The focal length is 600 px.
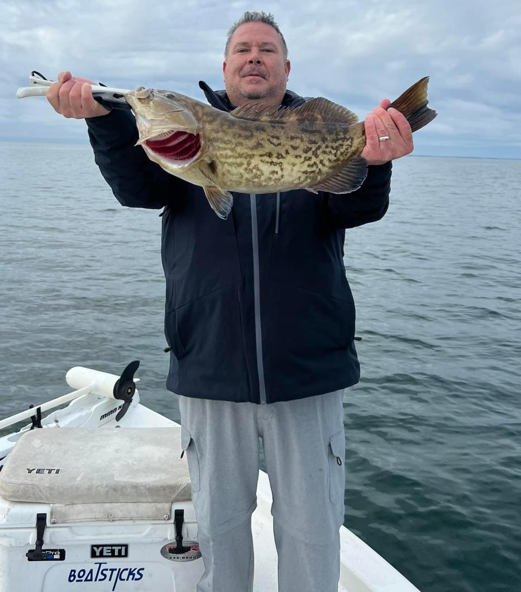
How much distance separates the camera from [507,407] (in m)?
8.78

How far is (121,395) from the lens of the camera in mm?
5789

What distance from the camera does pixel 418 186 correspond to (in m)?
59.3

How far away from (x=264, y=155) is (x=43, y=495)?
7.55ft

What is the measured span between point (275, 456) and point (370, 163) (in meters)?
1.62

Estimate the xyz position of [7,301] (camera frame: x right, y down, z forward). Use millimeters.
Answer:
(-5747, 130, 13688)

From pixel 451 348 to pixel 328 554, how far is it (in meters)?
8.44

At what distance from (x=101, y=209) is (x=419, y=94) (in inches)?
1219

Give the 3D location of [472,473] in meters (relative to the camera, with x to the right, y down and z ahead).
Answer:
(2.50, 2.10, 7.11)

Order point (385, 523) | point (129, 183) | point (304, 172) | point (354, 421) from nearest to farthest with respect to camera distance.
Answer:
point (304, 172) < point (129, 183) < point (385, 523) < point (354, 421)

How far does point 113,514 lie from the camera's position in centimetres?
343

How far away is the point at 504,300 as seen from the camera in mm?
14578

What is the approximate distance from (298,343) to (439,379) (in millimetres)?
7209

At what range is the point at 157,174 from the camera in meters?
3.02

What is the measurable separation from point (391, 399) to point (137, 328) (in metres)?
5.46

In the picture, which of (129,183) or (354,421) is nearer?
(129,183)

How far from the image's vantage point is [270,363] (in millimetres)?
3061

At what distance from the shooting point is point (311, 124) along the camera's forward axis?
2.55 m

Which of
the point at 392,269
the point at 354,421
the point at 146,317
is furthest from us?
the point at 392,269

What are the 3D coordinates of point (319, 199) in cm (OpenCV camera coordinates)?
(31, -51, 317)

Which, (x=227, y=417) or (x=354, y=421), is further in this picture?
(x=354, y=421)

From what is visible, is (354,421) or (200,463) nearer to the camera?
(200,463)

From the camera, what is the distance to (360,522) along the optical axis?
624 centimetres
